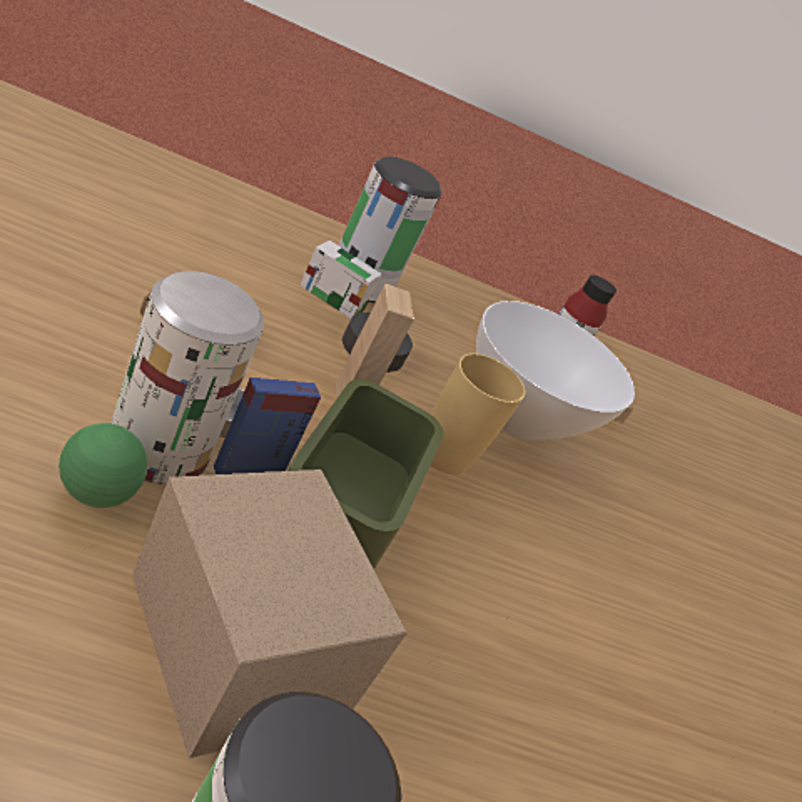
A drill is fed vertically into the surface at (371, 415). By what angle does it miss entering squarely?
90 deg
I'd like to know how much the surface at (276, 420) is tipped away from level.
90 deg
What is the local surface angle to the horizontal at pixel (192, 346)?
89 deg
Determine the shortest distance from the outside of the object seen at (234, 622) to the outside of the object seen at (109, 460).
0.04 m
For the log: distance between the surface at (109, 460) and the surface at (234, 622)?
0.14 m
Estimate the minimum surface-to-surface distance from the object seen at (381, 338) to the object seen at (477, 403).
0.04 m
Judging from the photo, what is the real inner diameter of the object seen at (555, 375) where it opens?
0.14 m
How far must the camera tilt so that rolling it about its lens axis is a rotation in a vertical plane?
33 deg
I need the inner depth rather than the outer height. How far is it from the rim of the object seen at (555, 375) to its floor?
0.07 m
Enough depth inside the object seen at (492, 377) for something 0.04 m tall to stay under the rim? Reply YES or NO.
YES
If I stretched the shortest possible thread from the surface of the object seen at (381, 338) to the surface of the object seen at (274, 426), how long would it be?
0.09 m
